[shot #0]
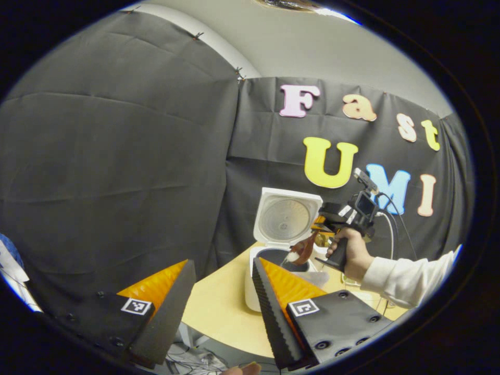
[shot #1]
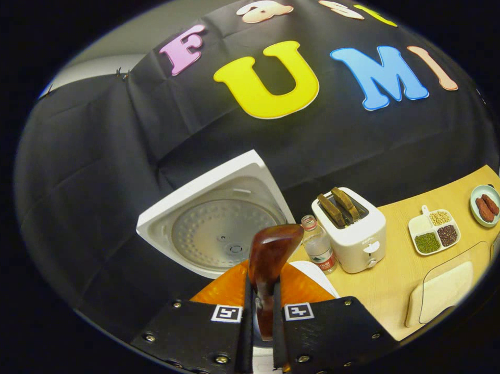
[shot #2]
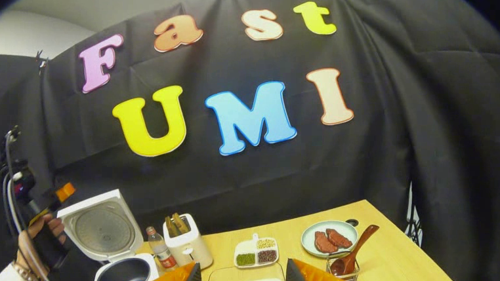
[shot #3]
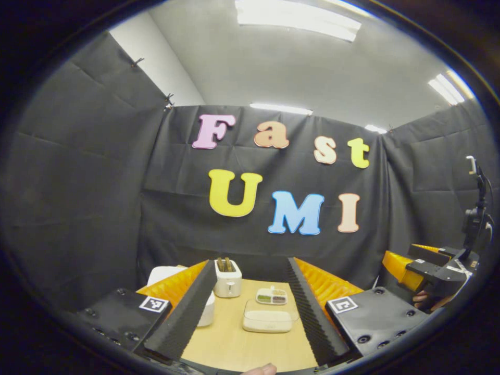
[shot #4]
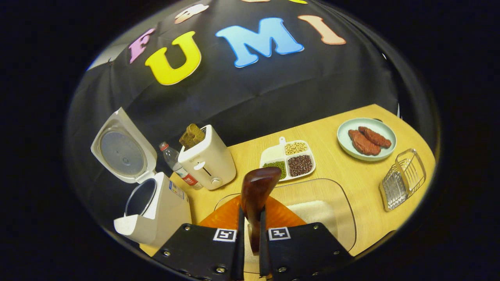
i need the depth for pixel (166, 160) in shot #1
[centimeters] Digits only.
63
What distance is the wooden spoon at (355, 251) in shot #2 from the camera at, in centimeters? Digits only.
40
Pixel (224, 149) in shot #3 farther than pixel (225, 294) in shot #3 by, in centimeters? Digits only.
50
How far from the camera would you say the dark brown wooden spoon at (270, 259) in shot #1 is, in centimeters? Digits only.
9
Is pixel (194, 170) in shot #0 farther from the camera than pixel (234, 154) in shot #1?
Yes
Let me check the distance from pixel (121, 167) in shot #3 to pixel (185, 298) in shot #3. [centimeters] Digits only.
114
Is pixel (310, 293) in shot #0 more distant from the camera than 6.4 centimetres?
Yes
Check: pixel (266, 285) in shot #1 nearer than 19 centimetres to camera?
Yes
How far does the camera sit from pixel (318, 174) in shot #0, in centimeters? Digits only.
98
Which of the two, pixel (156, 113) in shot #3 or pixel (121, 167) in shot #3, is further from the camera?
pixel (156, 113) in shot #3
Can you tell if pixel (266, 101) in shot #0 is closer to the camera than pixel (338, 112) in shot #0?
No
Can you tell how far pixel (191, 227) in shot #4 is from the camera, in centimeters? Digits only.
6
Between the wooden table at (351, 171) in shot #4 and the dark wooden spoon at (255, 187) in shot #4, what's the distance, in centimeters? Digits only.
28
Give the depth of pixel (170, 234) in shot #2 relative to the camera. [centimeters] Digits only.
63
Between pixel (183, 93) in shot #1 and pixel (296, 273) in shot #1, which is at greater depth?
pixel (183, 93) in shot #1
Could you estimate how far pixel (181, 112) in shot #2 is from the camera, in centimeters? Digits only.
88
